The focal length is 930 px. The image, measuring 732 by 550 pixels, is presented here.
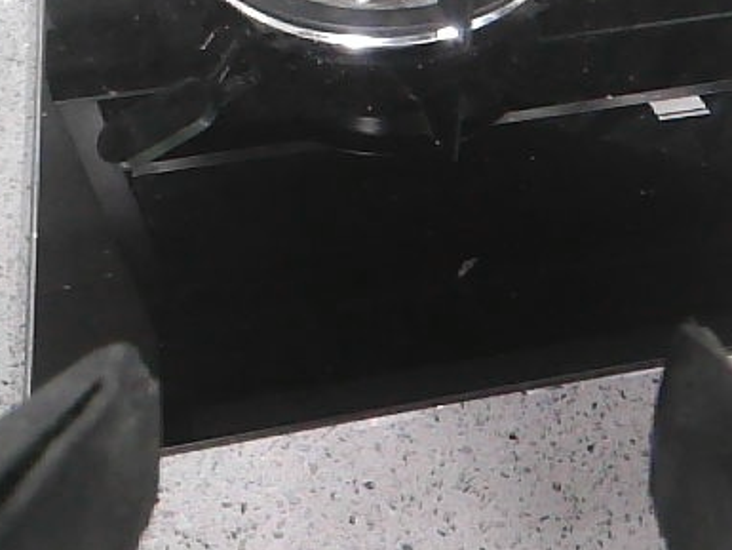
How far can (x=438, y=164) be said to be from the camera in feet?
1.138

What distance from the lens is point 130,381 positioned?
4.04 inches

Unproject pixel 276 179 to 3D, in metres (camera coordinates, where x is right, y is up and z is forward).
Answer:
(-0.033, 0.035, 0.346)

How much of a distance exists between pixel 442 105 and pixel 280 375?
0.416 ft

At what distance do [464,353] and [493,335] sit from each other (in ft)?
0.038

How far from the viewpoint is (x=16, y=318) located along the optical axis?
32.4cm

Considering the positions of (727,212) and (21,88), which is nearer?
(727,212)

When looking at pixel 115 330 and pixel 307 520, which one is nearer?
pixel 307 520

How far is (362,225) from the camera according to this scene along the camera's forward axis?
0.334 metres

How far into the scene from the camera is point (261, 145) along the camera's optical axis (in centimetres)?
35.4

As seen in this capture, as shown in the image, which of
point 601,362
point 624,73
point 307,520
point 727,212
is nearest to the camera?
point 307,520

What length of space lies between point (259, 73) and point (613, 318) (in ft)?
0.556

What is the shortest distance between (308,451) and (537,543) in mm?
74

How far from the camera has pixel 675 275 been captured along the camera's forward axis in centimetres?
32.0

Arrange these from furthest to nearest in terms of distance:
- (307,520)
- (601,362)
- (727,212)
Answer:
(727,212) > (601,362) > (307,520)

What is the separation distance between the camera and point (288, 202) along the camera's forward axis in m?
0.340

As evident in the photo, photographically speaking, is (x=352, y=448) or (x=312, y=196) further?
(x=312, y=196)

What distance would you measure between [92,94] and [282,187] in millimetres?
89

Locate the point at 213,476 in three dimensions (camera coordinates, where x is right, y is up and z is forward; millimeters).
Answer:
(-46, -60, 291)

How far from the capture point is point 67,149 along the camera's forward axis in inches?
14.01

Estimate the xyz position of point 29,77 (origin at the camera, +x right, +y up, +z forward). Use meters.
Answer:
(-0.134, 0.079, 0.379)

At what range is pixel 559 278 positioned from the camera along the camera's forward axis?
32.0cm
